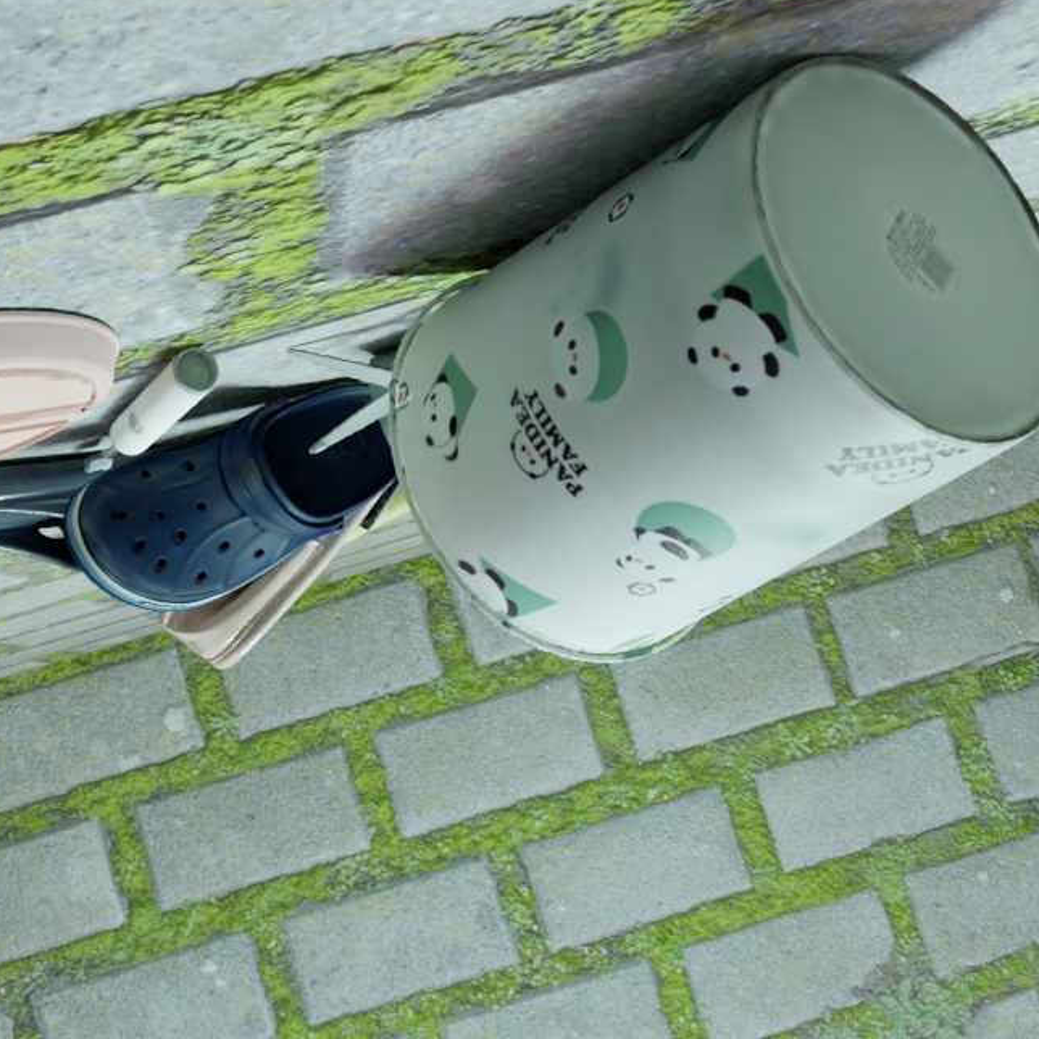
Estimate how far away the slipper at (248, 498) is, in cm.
96.4
